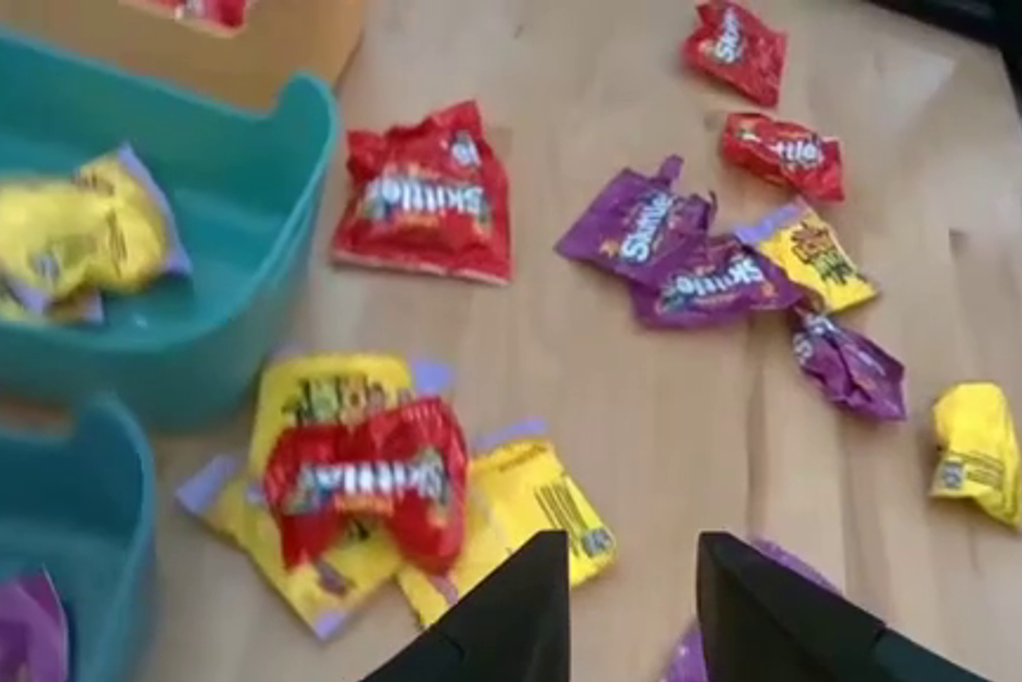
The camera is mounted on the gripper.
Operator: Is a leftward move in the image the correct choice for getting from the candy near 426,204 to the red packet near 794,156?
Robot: no
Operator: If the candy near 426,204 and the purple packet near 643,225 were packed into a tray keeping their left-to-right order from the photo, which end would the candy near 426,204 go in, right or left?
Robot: left
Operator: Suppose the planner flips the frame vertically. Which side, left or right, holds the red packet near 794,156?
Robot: right
